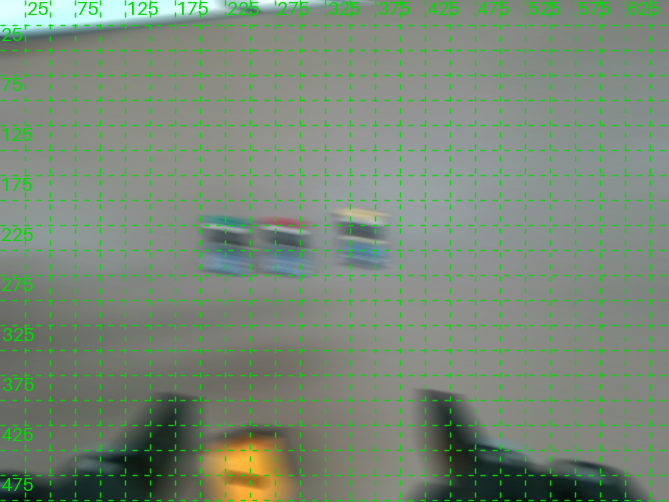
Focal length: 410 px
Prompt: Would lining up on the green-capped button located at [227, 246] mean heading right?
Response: nope

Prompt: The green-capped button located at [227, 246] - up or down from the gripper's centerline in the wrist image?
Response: up

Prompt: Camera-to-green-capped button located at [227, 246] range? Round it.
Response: 22 inches

